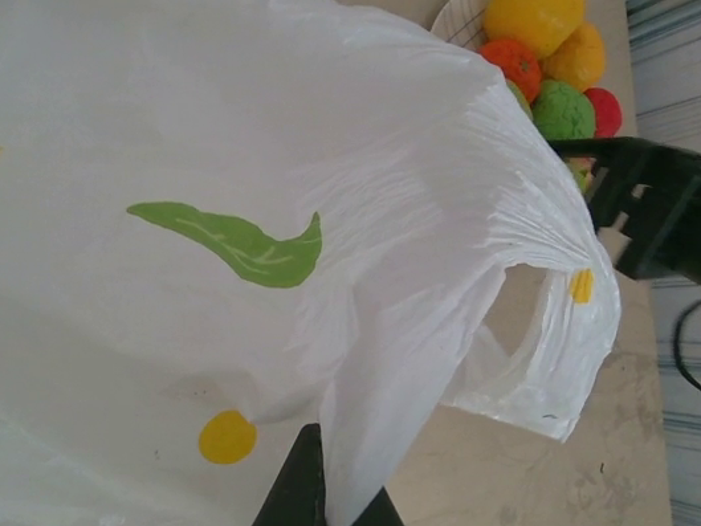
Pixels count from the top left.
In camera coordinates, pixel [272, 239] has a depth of 287 mm.
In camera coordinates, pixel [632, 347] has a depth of 613 mm.
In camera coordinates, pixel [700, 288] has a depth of 674 mm.
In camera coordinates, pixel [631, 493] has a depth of 583 mm.
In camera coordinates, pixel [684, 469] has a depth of 688 mm.
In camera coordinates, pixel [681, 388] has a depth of 690 mm.
